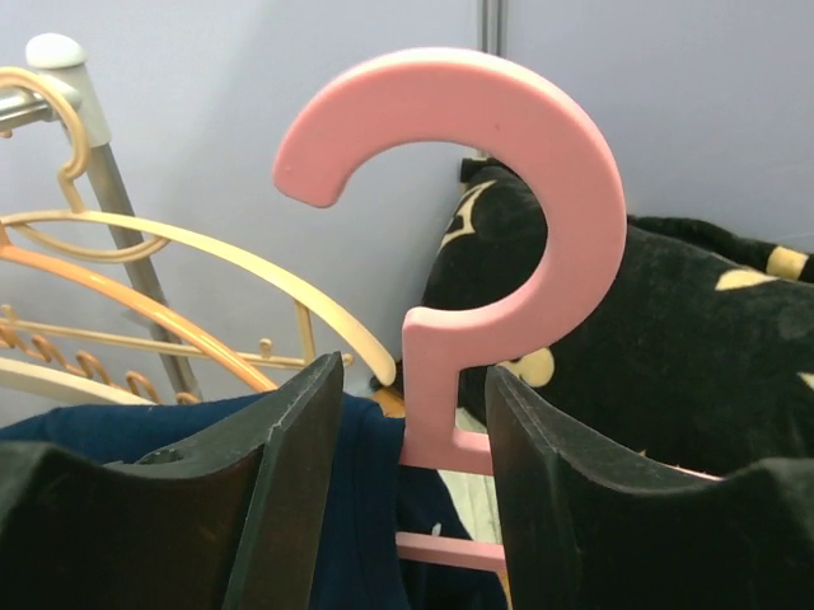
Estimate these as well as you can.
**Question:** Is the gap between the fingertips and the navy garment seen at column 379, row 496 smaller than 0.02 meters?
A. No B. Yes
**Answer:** A.

